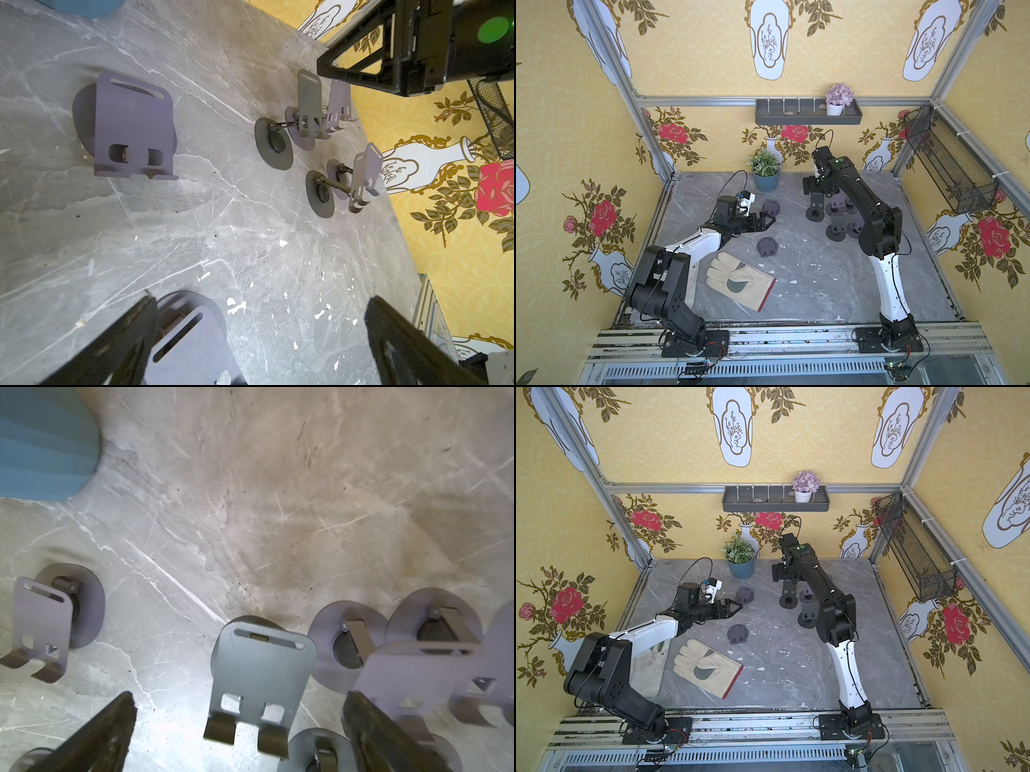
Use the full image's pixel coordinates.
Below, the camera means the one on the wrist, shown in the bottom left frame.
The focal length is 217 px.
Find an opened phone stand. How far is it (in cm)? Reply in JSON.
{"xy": [261, 674], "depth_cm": 13.7}
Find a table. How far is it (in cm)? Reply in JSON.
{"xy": [287, 486], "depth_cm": 21.2}
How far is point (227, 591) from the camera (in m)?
0.22
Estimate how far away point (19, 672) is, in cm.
23.6
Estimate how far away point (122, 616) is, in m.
0.23
